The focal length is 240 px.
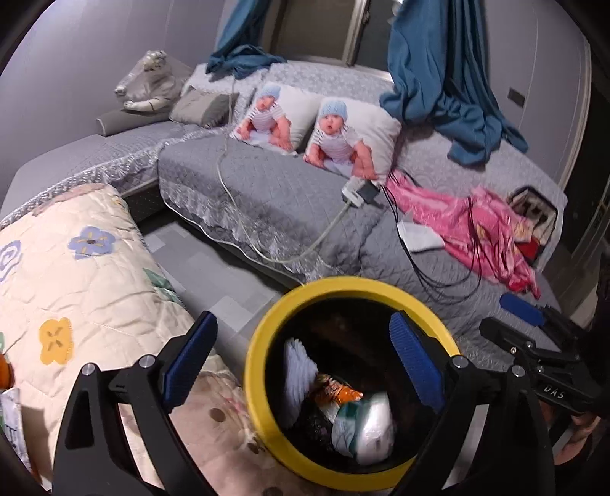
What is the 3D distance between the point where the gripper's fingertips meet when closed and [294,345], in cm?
14.5

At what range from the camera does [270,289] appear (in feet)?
3.127

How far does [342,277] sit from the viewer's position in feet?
1.032

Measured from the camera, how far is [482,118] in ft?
2.449

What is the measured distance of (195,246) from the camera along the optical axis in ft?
3.454

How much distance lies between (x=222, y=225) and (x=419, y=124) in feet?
3.213

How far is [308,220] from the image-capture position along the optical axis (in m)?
0.635

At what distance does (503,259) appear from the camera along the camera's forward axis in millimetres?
570

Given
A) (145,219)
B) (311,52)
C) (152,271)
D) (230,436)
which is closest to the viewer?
(230,436)

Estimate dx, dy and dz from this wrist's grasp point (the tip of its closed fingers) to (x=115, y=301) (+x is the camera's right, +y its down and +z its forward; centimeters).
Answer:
(-20.1, 2.2, 5.3)

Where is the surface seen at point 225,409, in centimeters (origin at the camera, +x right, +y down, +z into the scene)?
(-7.1, 14.3, 16.4)

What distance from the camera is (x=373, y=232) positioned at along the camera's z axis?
64.7 cm

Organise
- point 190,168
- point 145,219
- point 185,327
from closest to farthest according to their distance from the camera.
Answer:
1. point 185,327
2. point 190,168
3. point 145,219

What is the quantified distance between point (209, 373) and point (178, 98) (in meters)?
1.992

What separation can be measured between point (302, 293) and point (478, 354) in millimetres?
638

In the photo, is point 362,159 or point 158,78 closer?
point 362,159

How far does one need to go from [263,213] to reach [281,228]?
0.074 meters

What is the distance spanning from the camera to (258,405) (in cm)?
17.1

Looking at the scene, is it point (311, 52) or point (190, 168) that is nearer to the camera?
point (190, 168)

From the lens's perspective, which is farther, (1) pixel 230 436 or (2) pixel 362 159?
(2) pixel 362 159

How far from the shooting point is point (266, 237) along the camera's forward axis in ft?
2.362

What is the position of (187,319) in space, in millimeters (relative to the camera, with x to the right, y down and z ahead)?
(-145, 88, 254)

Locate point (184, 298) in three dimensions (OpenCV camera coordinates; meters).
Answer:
(-0.477, 0.200, 0.828)

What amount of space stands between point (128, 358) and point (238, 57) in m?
1.728

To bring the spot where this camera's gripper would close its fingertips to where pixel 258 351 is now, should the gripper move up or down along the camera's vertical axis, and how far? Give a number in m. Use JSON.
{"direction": "down", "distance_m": 0.068}

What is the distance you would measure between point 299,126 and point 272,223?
1.959ft

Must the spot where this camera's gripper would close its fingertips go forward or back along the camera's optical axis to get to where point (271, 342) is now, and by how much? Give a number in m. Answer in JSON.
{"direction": "forward", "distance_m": 0.101}
